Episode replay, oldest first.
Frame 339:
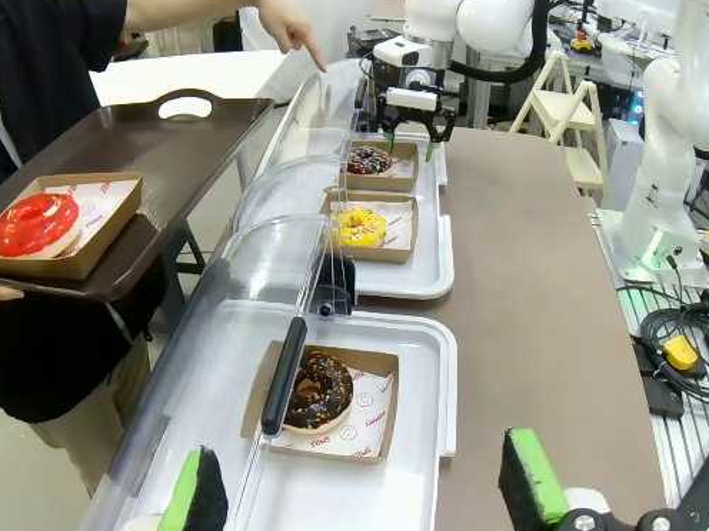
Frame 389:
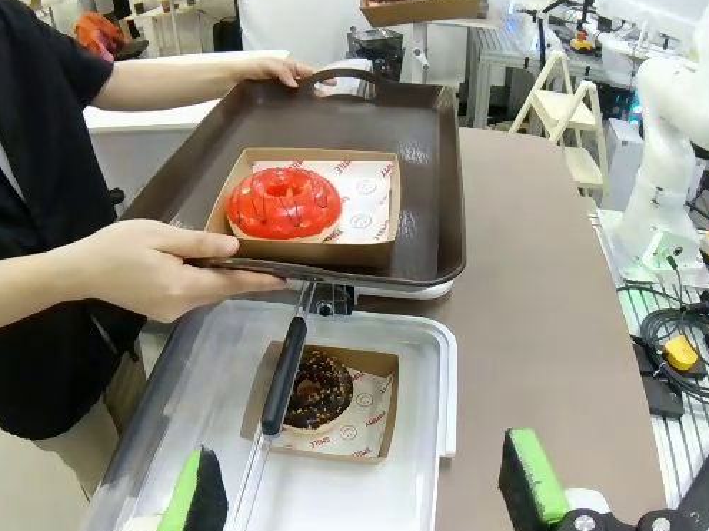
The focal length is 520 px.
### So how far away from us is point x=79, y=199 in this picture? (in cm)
53.2 cm or so.

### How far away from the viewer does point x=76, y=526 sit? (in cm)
Roughly 119.3 cm from the viewpoint.

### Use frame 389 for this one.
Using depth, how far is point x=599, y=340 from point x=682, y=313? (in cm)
Roughly 36.4 cm in a straight line.

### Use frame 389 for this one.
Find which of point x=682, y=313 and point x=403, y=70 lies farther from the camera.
Point x=403, y=70.

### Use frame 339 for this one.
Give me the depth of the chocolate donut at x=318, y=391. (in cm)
Depth: 51.6 cm.

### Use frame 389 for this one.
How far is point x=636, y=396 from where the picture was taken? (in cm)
Depth: 54.6 cm.

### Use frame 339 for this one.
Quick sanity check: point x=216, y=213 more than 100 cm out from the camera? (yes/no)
yes

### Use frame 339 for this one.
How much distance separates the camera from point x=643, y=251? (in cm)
The camera is 92.4 cm from point x=643, y=251.

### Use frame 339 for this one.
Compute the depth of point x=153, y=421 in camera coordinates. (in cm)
Roughly 48.7 cm from the viewpoint.

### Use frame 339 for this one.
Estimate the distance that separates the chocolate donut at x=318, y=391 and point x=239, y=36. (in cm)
They're about 344.9 cm apart.

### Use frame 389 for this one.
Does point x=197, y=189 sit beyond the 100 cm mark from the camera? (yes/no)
no

